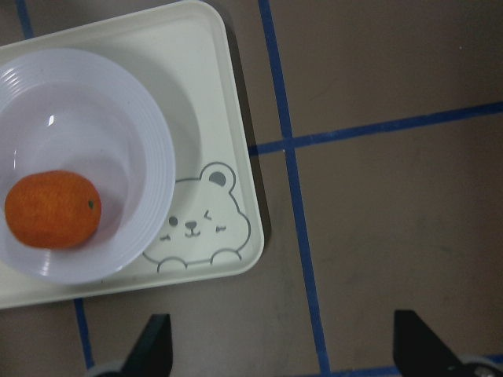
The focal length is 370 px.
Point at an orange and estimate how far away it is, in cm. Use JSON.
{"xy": [53, 207], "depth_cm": 30.9}
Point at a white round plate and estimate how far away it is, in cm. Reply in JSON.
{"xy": [77, 114], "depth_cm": 36.5}
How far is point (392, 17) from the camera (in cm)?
33.0
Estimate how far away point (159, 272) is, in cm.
37.3
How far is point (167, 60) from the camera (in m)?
0.353
